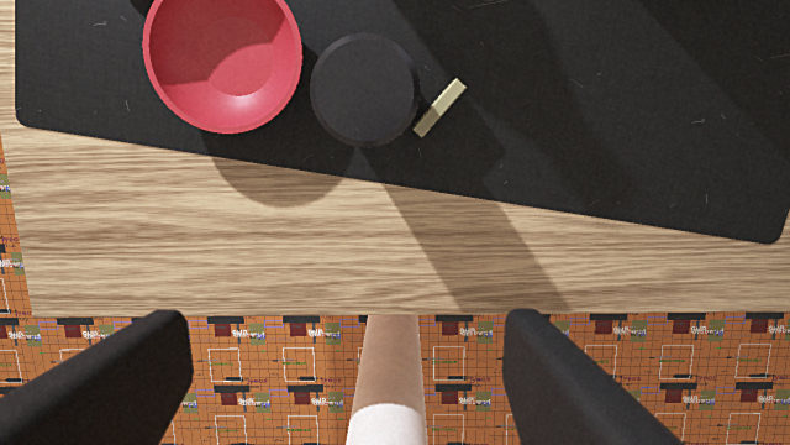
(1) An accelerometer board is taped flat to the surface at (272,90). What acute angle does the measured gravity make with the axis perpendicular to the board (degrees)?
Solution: Around 39°.
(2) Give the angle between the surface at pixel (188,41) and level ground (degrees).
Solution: Around 36°.
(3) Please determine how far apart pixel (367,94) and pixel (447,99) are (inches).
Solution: Around 4.1 inches.
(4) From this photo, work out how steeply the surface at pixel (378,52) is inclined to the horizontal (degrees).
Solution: Around 0°.
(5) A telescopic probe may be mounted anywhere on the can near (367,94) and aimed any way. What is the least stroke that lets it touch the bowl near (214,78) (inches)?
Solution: Around 0.9 inches.
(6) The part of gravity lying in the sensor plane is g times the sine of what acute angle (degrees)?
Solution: Around 12°.
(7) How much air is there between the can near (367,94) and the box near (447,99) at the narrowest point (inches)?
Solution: Around 0.2 inches.
